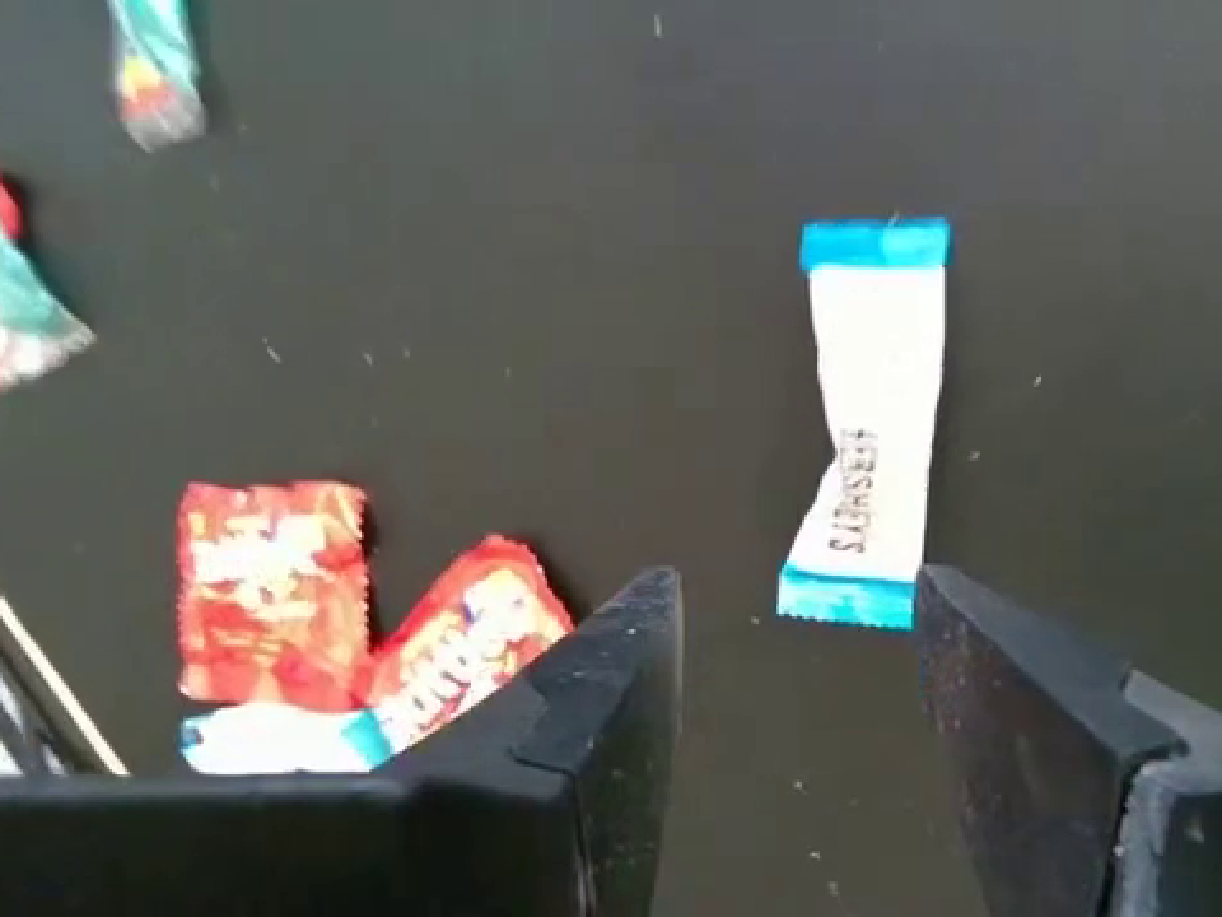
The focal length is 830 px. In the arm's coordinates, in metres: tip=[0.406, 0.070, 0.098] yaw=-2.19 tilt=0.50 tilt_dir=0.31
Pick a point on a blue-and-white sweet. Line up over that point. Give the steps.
Blue-and-white sweet: at (869, 419)
Where the gripper would land: (929, 518)
Offset right in the picture ≈ -0.013 m
Offset up in the picture ≈ 0.022 m
Picture right, in the arm's axes = (cos(yaw), sin(yaw)) = (cos(-2.19), sin(-2.19)) = (-0.580, -0.814)
Picture up, in the arm's axes = (-sin(yaw), cos(yaw)) = (0.814, -0.580)
Move = offset right × picture right + offset up × picture up = -0.013 × (-0.580, -0.814) + 0.022 × (0.814, -0.580) = (0.025, -0.002) m
Target = tip + move = (0.406, 0.070) + (0.025, -0.002) = (0.431, 0.068) m
Distance to move = √(0.025² + (-0.002)²) = 0.025 m
Lined up before the move (within 0.02 m)? 0.025 ≥ 0.02, so no
